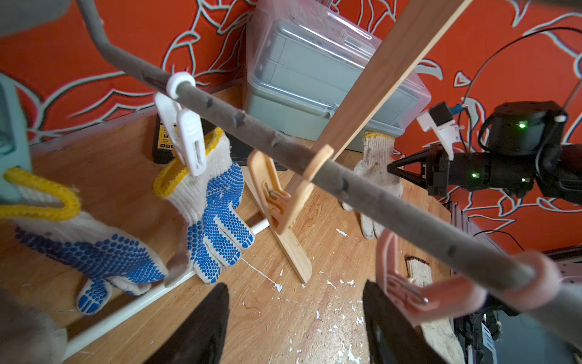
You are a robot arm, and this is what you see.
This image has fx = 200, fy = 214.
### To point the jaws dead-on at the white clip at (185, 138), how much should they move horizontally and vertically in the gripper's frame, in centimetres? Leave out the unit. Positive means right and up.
[-7.5, 4.6]

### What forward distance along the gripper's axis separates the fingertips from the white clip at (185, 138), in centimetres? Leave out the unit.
7.4

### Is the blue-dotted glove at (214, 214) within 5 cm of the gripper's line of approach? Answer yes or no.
No.

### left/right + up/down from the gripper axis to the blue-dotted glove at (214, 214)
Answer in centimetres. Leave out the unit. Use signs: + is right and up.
[-8.8, -4.9]

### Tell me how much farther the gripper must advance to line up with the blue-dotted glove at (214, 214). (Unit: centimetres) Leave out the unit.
12.1

